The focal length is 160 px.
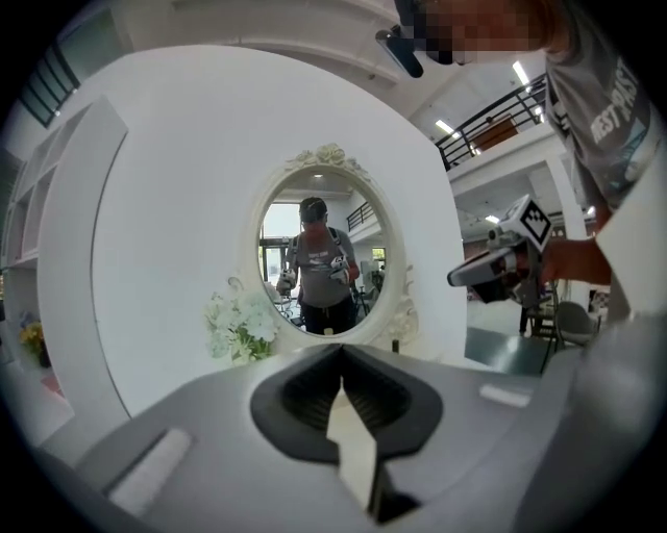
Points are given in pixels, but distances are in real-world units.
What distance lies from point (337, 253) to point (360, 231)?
124 mm

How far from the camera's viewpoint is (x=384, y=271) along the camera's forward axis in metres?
0.554

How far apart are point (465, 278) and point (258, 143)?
65.0 centimetres

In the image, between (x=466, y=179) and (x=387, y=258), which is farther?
(x=466, y=179)

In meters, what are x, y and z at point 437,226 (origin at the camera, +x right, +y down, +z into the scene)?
(0.524, -0.209, 0.713)

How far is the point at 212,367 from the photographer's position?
30.6 centimetres

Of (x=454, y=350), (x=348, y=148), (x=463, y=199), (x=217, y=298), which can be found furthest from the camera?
(x=463, y=199)

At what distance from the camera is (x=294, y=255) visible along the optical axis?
0.454 metres

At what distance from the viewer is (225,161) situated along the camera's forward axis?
369 mm

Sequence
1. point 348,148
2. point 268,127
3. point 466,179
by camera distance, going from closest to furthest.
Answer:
point 268,127, point 348,148, point 466,179

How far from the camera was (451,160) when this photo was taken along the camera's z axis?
7.315ft

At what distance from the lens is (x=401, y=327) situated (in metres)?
0.515

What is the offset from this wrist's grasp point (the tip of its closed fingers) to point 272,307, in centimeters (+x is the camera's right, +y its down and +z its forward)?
(-17.5, 5.5, 28.4)

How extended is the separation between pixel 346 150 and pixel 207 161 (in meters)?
0.482

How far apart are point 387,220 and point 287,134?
0.481m

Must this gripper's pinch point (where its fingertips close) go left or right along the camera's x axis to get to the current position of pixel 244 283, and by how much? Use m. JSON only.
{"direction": "left", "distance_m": 0.240}

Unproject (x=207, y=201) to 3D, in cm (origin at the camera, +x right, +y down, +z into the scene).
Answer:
(-35.2, -18.2, 34.6)

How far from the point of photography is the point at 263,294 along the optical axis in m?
0.384

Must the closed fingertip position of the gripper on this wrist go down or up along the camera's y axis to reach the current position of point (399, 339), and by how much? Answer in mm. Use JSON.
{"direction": "down", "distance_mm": 210}

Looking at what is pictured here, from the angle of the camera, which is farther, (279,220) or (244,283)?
(279,220)

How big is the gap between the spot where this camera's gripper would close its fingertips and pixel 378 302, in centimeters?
43.9

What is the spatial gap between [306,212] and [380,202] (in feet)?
0.905

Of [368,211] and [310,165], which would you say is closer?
[310,165]

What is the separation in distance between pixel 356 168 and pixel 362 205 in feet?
0.450

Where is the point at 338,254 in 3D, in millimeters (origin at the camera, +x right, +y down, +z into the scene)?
(9, -40, 508)

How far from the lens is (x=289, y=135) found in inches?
17.54

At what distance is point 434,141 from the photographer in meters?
3.169
